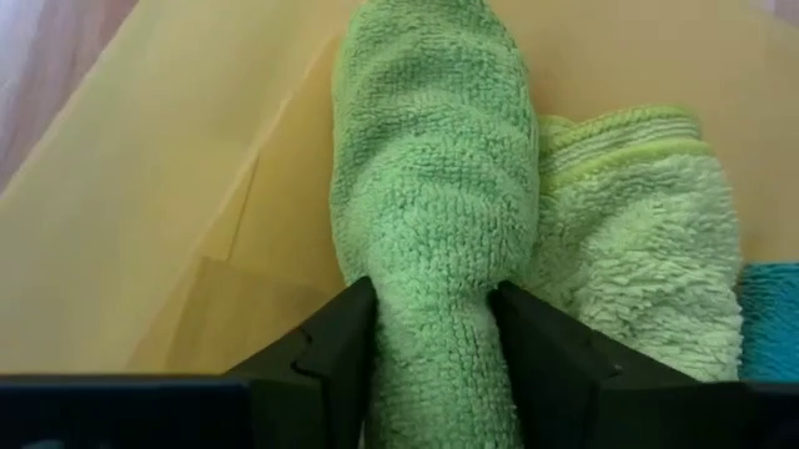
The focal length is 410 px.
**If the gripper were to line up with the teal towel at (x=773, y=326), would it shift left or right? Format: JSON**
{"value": "right"}

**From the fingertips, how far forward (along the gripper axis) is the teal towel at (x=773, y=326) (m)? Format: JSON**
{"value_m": 0.017}

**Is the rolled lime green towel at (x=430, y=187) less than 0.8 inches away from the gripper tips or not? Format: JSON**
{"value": false}

